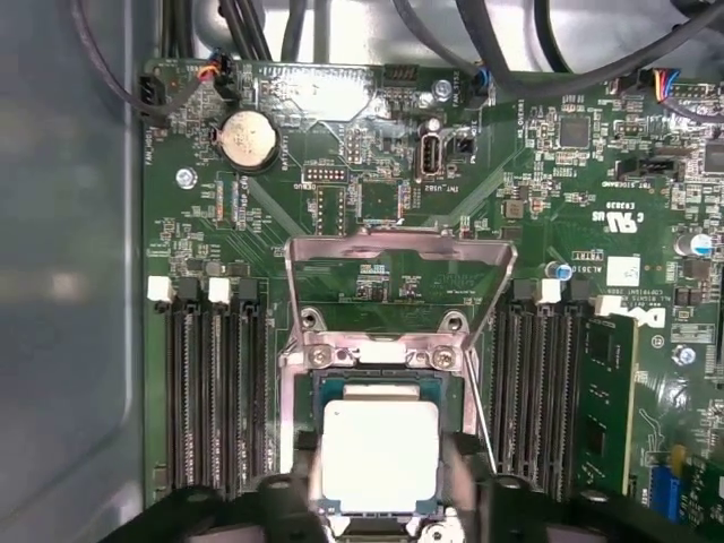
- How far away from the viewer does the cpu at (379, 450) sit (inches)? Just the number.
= 6.5
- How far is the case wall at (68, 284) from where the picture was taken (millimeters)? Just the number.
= 129
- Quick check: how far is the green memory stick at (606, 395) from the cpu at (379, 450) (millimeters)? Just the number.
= 83
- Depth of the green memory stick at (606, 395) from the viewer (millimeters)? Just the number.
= 155
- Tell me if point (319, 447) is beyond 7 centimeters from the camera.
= Yes.
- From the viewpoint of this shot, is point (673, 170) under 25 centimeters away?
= Yes.
